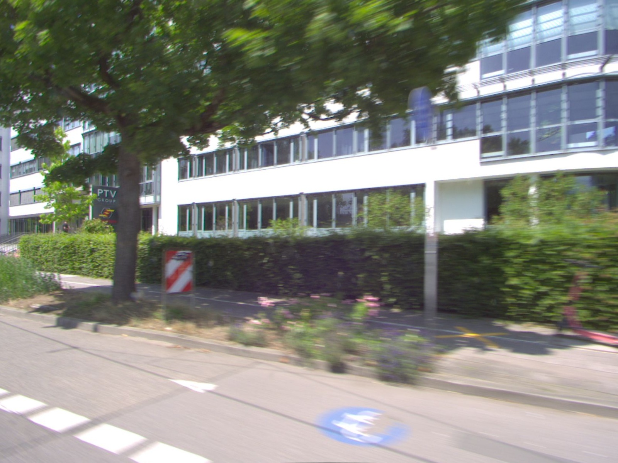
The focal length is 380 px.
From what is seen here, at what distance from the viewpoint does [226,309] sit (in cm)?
863

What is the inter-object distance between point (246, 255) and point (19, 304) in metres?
5.43

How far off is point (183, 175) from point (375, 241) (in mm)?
23667

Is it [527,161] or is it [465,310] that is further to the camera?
[527,161]

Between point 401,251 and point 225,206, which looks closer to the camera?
point 401,251

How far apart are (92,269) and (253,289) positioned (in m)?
9.50

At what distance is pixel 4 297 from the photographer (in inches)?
395

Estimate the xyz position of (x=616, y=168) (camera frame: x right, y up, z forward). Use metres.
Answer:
(10.51, 2.08, 12.49)

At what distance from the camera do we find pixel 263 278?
10749 mm

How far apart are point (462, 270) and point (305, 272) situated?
3986mm

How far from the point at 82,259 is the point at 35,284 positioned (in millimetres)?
7178

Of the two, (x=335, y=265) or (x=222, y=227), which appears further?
(x=222, y=227)

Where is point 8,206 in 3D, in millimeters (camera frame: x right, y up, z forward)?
(-35110, 2789, 46326)

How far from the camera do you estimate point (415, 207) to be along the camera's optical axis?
46.5ft

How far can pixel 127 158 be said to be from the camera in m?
8.60

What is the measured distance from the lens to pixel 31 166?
48.1 meters

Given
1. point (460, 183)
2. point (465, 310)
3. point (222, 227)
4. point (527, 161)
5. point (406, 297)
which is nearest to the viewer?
point (465, 310)

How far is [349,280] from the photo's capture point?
909cm

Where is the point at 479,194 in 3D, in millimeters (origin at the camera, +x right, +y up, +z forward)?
(7114, 1496, 15502)

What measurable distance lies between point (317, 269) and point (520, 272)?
15.4 ft

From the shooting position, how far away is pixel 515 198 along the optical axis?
1121cm

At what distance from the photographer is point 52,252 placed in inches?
751

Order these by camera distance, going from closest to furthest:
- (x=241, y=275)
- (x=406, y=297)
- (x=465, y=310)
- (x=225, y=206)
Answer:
(x=465, y=310) < (x=406, y=297) < (x=241, y=275) < (x=225, y=206)
